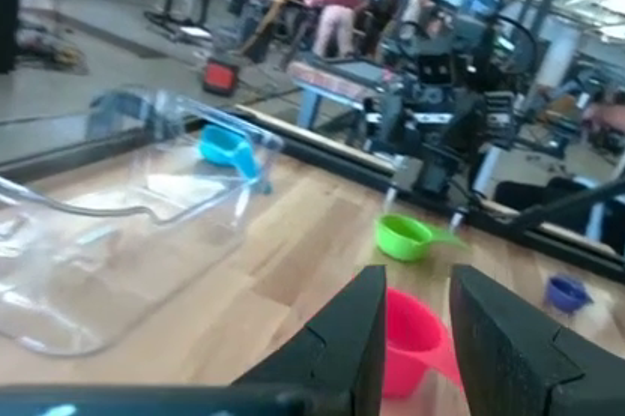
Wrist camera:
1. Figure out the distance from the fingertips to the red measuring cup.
23.0cm.
